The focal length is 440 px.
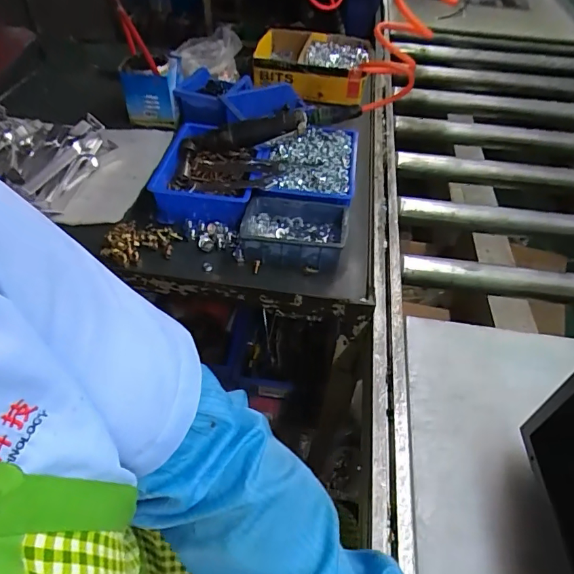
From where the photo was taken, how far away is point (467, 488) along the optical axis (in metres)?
0.447

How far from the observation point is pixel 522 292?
0.677 m

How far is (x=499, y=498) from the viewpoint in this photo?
44.2cm

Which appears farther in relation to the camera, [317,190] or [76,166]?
[76,166]

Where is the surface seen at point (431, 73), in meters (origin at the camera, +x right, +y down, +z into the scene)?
(0.367, -0.540, 1.122)

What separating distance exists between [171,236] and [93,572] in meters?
0.497

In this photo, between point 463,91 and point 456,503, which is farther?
point 463,91

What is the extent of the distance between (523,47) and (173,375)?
50.81 inches

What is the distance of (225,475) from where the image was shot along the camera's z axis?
0.305 metres

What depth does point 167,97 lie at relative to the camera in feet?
2.777

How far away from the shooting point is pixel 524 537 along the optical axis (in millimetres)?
420

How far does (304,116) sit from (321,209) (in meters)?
0.158

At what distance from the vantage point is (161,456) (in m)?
0.275

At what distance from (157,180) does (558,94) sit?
984mm

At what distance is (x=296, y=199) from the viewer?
0.646 m

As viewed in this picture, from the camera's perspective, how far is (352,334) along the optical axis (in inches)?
24.67

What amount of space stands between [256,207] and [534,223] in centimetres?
47.7

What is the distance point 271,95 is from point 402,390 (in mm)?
570

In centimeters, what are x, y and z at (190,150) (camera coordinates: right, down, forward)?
(-15.5, -21.9, 70.9)

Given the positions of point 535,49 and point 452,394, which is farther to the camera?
point 535,49

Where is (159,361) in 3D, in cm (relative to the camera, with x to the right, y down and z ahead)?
(-7.5, 4.4, 26.1)

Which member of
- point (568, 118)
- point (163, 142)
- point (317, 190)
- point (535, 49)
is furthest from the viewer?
point (535, 49)

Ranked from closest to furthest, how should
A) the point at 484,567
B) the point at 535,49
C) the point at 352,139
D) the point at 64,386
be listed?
the point at 64,386 → the point at 484,567 → the point at 352,139 → the point at 535,49
